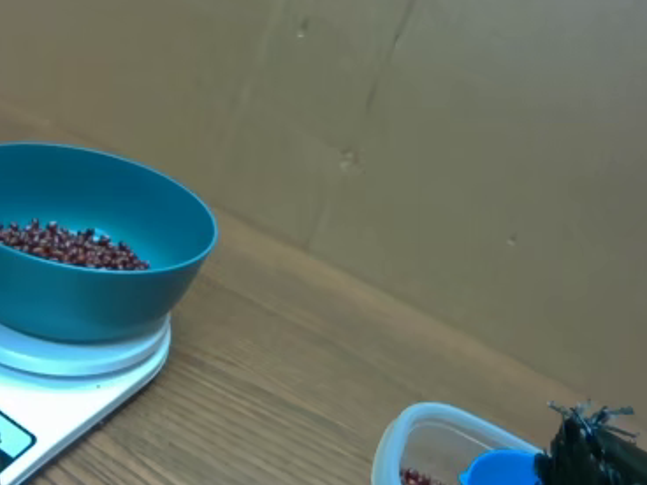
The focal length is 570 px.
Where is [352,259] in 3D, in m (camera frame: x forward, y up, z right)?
(0.654, -0.019, 0.031)

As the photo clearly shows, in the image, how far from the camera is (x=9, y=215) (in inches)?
14.94

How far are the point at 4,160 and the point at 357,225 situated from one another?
14.79 inches

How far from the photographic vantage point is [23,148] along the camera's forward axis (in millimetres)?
378

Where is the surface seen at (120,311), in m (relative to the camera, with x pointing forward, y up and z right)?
(0.307, -0.038, -0.112)

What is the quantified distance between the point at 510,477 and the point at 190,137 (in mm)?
512

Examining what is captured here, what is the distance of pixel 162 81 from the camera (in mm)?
672

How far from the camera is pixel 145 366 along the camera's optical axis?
35.1 cm

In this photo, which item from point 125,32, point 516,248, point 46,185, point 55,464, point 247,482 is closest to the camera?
point 55,464

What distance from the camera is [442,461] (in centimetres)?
35.2

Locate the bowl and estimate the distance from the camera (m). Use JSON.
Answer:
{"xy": [71, 275], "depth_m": 0.277}

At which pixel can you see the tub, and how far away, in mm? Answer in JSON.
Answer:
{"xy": [419, 463], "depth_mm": 351}

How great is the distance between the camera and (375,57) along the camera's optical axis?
0.59 metres

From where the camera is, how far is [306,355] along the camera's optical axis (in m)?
0.48

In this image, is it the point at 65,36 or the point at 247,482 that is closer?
the point at 247,482

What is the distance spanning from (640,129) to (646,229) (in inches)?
3.70

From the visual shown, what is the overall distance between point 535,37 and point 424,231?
0.21 metres

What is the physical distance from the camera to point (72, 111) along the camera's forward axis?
28.35 inches

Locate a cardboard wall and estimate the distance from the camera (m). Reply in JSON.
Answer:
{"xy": [512, 132], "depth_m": 0.574}

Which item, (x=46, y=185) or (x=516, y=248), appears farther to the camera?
(x=516, y=248)
